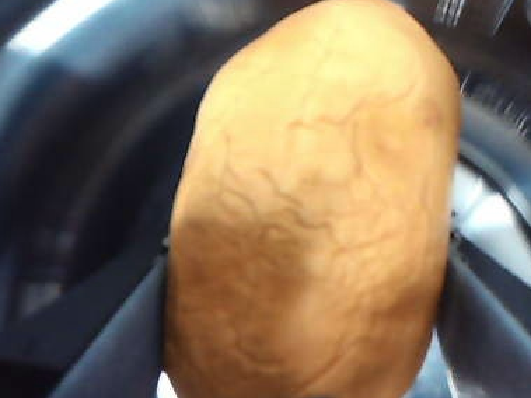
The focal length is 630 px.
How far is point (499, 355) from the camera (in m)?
0.098
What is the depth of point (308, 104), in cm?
9.9
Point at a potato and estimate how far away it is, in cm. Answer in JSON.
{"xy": [317, 219], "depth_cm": 9.4}
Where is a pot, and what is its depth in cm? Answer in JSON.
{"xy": [66, 63], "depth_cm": 17.0}
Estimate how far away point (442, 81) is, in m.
0.112
